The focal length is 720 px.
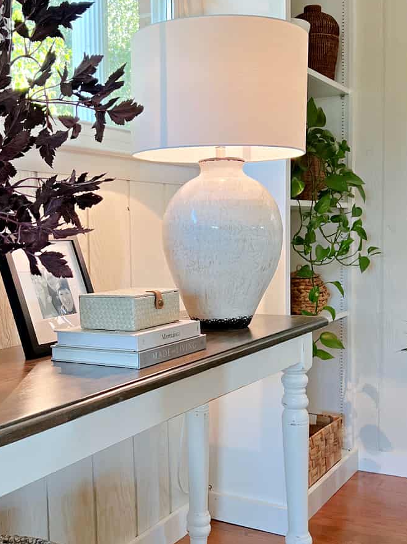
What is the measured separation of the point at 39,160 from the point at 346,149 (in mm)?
1412

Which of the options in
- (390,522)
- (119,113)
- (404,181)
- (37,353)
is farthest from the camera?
(404,181)

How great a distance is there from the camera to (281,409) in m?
2.16

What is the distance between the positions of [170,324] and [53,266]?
364mm

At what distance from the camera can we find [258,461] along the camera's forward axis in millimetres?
2201

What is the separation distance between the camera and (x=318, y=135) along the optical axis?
258 cm

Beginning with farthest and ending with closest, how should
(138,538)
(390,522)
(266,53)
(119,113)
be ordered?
(390,522)
(138,538)
(266,53)
(119,113)

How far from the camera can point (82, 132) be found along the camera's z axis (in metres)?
1.70

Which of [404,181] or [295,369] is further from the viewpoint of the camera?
[404,181]

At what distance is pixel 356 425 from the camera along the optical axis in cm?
285

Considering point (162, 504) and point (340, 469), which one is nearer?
point (162, 504)

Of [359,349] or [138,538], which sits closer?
[138,538]

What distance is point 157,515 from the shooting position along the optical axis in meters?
2.01

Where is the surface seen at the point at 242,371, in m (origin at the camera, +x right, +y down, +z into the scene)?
(0.08, 0.20, 1.49)

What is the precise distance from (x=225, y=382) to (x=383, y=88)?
1737 millimetres

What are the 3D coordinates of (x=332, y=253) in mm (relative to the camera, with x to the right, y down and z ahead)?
(462, -66, 2643)

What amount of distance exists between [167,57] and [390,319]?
1601 mm

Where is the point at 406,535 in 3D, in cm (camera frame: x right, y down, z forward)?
(60, 78, 217)

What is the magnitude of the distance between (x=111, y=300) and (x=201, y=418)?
2.84ft

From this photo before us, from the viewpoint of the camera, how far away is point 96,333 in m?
1.22

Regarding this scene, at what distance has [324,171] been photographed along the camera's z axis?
2.56 meters

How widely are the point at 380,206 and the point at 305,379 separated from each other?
1210 mm

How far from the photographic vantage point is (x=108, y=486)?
179cm
